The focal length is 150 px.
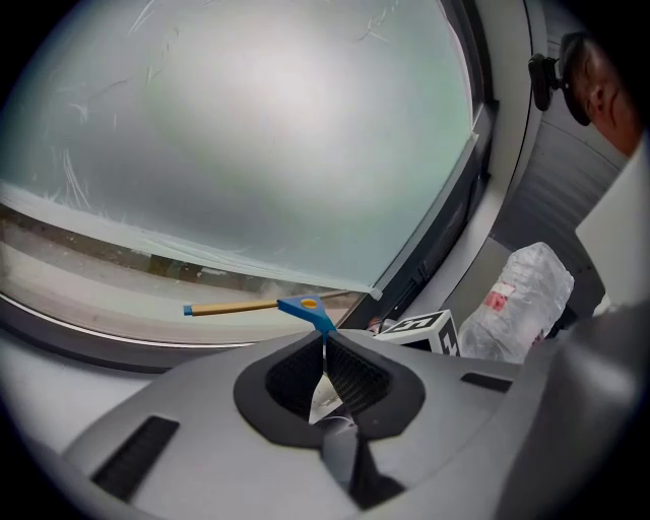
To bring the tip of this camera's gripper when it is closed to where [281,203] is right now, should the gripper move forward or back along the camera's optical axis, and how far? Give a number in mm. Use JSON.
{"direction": "forward", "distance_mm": 190}

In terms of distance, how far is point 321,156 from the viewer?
0.933 feet

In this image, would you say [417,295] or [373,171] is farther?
[417,295]

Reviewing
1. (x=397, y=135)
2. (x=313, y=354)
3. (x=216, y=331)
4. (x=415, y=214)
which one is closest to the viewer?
(x=313, y=354)

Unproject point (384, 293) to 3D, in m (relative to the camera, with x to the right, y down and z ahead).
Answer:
(0.346, 0.195, 0.813)

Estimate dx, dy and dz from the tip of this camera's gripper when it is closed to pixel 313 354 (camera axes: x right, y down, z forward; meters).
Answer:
(-0.014, 0.010, -0.019)

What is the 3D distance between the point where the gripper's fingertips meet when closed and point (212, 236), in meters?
0.278

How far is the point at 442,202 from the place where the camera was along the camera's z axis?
0.686 metres

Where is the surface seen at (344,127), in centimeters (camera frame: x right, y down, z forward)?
(4.7, -27.9, 26.7)

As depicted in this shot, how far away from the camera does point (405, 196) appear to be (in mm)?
529

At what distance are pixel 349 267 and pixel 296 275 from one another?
0.232 m

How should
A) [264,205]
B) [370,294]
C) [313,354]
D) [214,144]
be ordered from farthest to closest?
[370,294], [264,205], [214,144], [313,354]

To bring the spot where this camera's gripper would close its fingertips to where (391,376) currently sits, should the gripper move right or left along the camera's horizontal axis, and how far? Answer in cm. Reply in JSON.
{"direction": "right", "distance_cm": 2.2}

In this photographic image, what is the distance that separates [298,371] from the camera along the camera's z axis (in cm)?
7.6

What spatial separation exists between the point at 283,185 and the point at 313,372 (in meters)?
0.299

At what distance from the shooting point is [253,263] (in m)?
0.338

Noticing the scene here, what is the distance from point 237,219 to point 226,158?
111mm

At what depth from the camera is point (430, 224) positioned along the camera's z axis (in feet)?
2.339

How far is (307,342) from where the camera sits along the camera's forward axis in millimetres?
87

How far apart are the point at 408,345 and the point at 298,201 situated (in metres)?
0.312

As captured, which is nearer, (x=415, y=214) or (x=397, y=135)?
(x=397, y=135)

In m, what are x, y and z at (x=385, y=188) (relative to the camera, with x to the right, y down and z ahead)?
(0.199, -0.221, 0.441)

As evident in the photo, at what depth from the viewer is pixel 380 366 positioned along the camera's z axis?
6.1cm

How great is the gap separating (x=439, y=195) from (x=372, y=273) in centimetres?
58.7

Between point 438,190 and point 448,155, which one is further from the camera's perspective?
point 438,190

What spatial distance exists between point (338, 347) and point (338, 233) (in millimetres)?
379

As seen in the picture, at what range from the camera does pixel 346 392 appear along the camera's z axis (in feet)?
0.262
